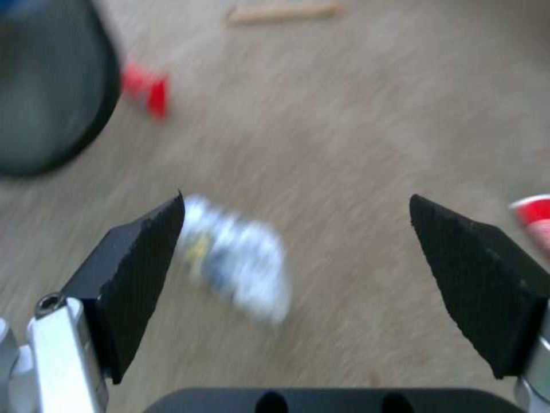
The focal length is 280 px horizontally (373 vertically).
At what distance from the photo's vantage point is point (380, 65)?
0.54 meters

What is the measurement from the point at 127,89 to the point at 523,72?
2.467ft

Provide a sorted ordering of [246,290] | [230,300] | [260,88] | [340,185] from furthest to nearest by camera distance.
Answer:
1. [260,88]
2. [340,185]
3. [230,300]
4. [246,290]

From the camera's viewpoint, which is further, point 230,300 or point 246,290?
point 230,300

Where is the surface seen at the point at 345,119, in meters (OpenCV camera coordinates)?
(0.116, -0.109, 0.465)

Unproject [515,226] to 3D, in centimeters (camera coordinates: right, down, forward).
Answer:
(33.0, 2.2, 37.8)

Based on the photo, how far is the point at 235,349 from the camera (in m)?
0.29

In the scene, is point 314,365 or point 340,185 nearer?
point 314,365

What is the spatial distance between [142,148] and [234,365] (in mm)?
280

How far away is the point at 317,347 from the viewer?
29.9 centimetres

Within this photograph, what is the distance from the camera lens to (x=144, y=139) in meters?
0.43

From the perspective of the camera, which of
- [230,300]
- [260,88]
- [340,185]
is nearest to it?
[230,300]

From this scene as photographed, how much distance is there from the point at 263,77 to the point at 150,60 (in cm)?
21.4

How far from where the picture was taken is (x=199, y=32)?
0.57m

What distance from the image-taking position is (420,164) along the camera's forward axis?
42.5 centimetres

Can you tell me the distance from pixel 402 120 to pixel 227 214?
0.32 metres

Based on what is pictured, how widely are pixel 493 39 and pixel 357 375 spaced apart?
64.2 cm

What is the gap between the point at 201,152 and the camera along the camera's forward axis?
1.377ft

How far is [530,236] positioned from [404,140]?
19.1cm

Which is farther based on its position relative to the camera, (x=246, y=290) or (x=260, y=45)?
(x=260, y=45)

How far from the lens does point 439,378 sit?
0.29 meters

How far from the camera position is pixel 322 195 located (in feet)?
1.28

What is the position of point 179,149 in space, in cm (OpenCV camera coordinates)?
(-14.7, -6.3, 42.0)
